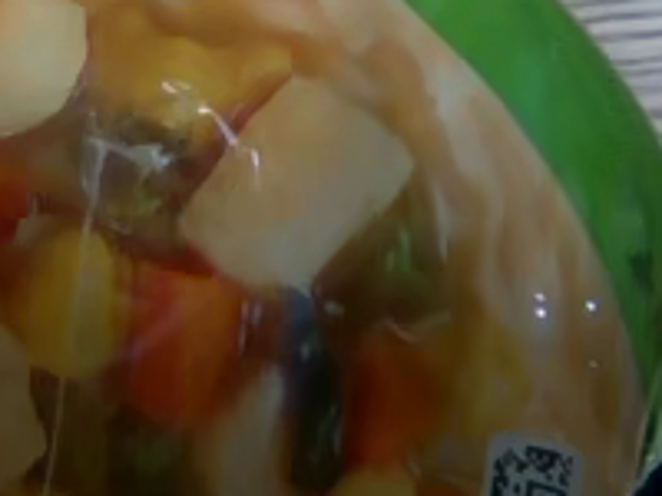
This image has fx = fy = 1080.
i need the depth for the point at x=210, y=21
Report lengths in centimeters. 7.7 cm
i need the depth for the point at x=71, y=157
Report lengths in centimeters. 6.9 cm
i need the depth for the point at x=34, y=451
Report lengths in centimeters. 6.5 cm
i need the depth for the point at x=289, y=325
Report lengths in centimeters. 7.0 cm
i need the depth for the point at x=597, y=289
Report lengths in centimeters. 8.1 cm
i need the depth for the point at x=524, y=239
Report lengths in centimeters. 8.0 cm
